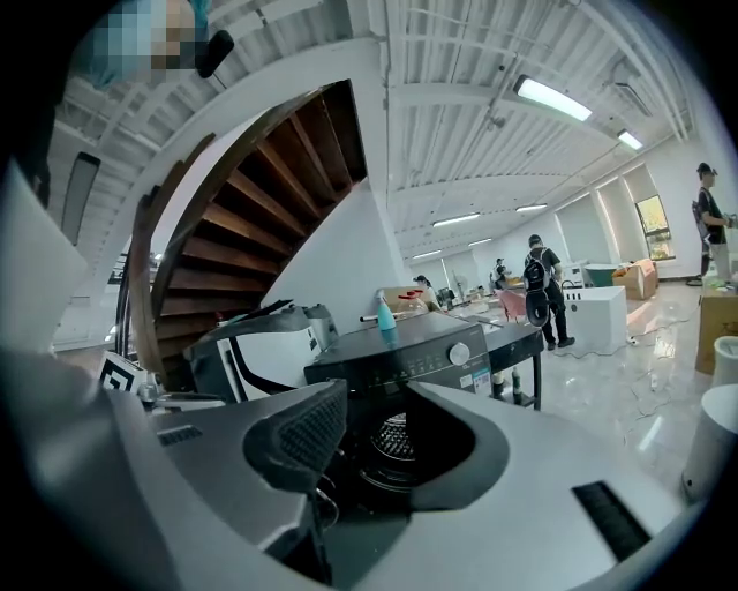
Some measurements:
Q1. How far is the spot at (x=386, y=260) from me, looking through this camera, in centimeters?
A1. About 201.2 centimeters.

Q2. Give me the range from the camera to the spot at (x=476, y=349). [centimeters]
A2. About 47.7 centimeters.

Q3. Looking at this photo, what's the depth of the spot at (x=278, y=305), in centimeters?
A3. About 86.7 centimeters.

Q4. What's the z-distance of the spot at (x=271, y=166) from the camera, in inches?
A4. About 38.0 inches.

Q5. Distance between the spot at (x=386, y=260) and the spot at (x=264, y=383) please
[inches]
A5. About 67.5 inches.

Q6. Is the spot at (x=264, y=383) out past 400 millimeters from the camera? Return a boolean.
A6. True

